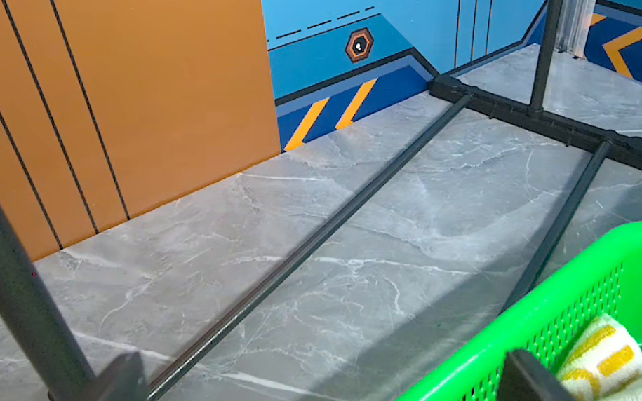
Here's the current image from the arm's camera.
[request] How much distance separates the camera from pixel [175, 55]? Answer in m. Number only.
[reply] 0.487
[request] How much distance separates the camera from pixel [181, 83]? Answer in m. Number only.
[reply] 0.508
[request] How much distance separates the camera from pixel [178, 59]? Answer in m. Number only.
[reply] 0.492
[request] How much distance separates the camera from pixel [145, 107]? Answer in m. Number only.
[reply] 0.501
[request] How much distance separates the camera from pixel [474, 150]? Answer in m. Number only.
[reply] 0.616
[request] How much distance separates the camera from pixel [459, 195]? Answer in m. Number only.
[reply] 0.556
